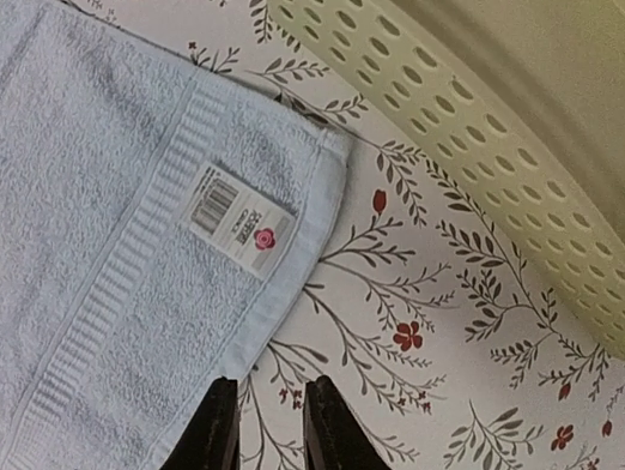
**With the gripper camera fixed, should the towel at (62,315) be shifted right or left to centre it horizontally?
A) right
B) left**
A

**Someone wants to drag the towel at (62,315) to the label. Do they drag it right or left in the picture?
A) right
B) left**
A

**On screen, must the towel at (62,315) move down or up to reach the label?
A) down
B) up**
B

